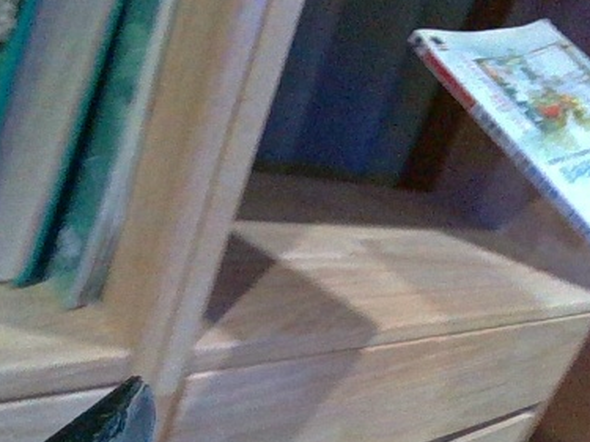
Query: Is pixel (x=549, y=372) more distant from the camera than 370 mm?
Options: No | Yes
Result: Yes
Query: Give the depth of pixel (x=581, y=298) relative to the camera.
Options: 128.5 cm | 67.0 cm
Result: 67.0 cm
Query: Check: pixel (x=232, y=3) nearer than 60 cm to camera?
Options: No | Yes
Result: Yes
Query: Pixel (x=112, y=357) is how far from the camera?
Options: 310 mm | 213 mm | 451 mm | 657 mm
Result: 310 mm
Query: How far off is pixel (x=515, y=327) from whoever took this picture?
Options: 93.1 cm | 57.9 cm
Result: 57.9 cm
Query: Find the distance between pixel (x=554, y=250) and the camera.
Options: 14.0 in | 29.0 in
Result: 29.0 in
